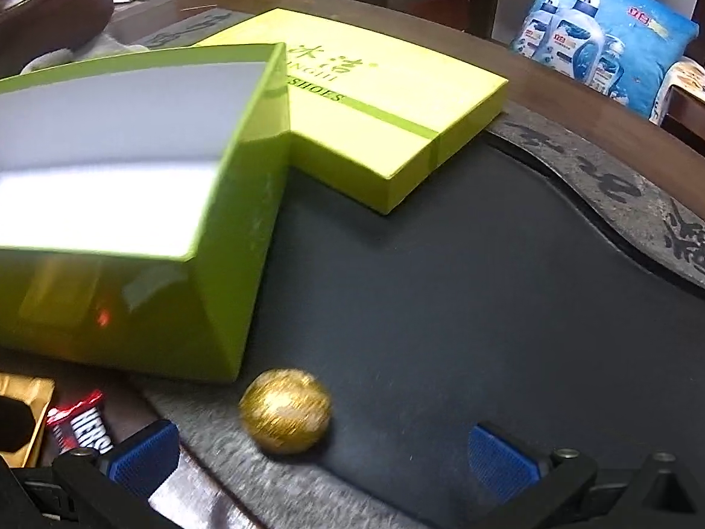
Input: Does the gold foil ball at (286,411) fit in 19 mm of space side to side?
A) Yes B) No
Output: B) No
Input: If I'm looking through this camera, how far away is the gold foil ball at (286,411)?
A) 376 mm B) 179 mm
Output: B) 179 mm
